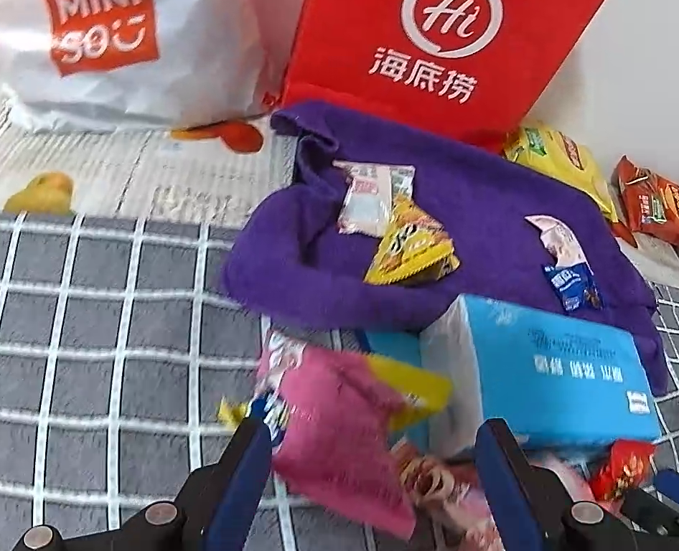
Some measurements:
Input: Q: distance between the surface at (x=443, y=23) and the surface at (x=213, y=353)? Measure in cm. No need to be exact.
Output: 31
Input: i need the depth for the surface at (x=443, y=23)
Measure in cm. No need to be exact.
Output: 32
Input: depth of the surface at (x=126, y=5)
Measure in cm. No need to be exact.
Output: 25
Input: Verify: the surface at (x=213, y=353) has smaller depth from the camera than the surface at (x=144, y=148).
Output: Yes.
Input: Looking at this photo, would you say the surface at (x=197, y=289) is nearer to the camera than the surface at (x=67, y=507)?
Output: No.
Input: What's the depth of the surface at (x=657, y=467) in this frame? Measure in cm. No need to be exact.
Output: 27
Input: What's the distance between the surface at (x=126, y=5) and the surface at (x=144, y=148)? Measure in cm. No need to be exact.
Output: 12
